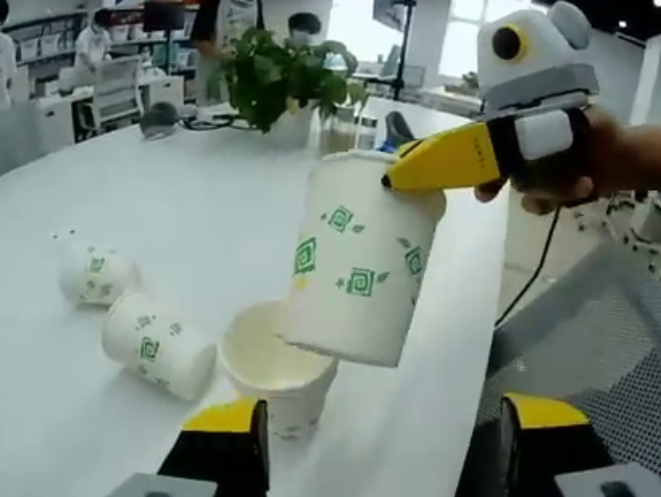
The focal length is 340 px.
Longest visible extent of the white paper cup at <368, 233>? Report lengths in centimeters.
8.7

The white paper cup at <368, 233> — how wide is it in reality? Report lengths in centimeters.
5.4

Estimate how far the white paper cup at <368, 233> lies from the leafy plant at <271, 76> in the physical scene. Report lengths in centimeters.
65.9

